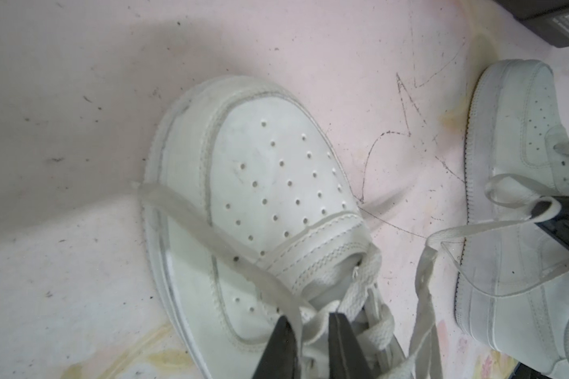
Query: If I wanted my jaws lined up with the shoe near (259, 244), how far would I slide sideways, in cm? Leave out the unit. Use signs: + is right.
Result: -2.1
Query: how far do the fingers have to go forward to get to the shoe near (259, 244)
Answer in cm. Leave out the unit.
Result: 2.2
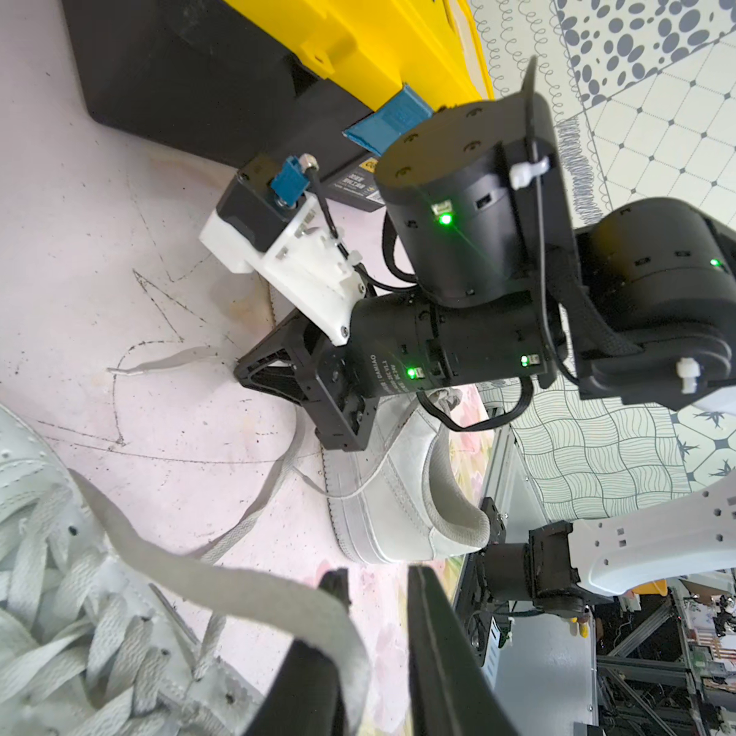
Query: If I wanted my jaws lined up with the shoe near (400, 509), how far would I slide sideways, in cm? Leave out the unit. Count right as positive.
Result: 1.7
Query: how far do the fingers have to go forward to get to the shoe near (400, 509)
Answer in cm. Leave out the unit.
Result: 16.9
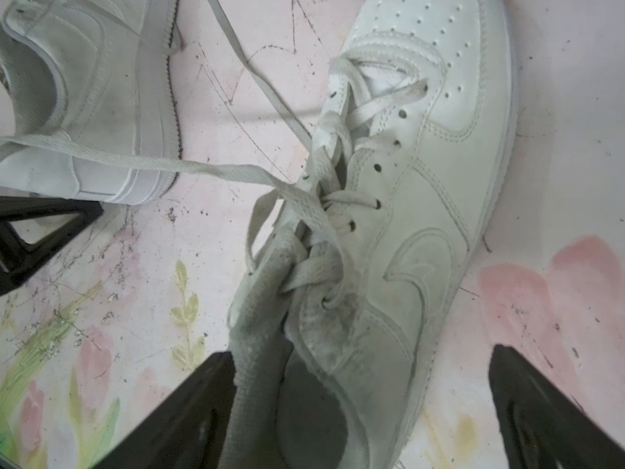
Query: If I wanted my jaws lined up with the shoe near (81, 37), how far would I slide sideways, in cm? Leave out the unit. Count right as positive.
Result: -20.8
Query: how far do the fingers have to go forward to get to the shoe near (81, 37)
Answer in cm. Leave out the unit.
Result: 18.7
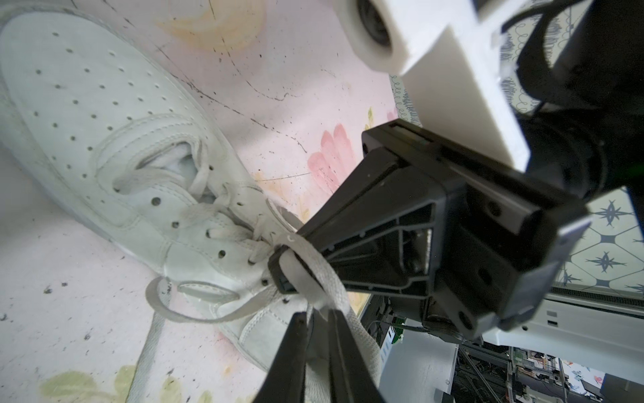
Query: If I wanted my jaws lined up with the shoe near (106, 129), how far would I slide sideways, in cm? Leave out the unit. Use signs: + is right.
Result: -9.5
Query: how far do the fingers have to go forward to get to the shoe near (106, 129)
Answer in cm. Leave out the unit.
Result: 4.1
